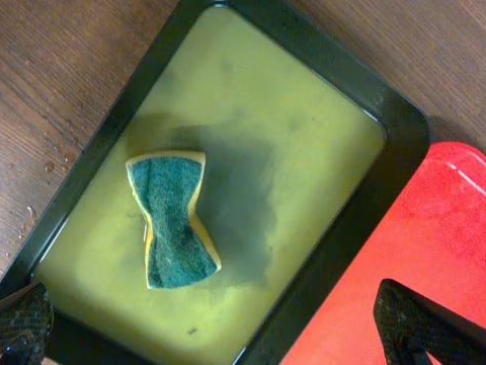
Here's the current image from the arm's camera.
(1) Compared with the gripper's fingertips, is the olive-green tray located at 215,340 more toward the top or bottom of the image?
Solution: bottom
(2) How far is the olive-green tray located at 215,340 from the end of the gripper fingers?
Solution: 192 mm
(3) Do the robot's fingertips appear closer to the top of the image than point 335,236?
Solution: no
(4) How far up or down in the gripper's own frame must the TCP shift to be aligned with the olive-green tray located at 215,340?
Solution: 157 mm down
